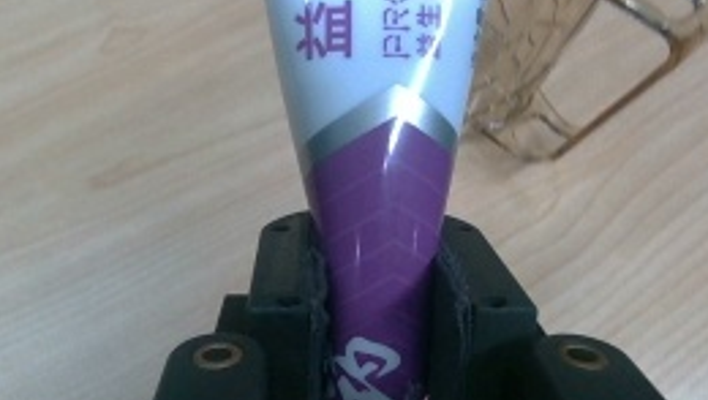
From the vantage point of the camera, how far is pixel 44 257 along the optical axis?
19.8 centimetres

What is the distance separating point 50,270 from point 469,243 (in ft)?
0.526

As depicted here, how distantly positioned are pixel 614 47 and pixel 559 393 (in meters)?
0.244

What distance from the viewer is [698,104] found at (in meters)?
0.266

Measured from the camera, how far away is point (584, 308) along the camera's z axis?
0.215 metres

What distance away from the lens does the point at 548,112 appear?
24.2 cm

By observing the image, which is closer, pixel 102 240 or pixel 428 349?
pixel 428 349

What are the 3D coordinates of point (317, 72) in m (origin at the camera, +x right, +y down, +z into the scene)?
(-0.005, -0.018, 0.085)

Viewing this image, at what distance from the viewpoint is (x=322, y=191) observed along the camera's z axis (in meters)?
0.088

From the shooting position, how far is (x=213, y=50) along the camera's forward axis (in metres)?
0.248

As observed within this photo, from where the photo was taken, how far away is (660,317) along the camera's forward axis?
218mm

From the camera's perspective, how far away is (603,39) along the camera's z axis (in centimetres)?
27.6

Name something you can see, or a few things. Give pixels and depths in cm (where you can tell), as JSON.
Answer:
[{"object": "amber clear plastic mug", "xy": [578, 42]}, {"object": "purple-and-white toothpaste tube", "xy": [382, 164], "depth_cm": 8.6}]

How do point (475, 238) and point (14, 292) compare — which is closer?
point (475, 238)

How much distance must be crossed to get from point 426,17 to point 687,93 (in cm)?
22.7

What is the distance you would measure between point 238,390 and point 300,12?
0.052 metres

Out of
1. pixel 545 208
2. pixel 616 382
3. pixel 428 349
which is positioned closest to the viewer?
pixel 616 382

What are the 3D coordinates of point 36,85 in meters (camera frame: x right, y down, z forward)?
(-0.126, -0.046, 0.230)
